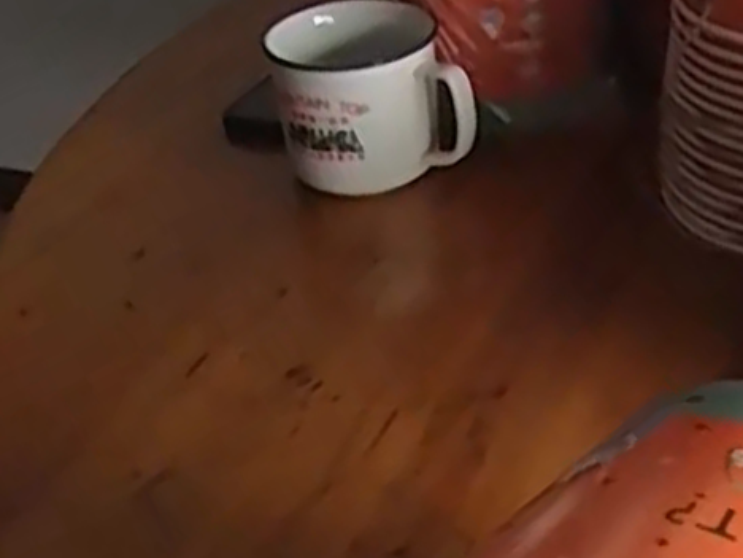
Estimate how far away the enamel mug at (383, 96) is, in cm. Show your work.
Opposite edges: (274, 94), (475, 94)
Actual span ≈ 12.8 cm
Apparent span = 475 − 274 = 201 px
Focal length ≈ 1150 px
Depth = focal length × actual span / apparent span = 1150 × 12.8 / 201 = 73.2 cm
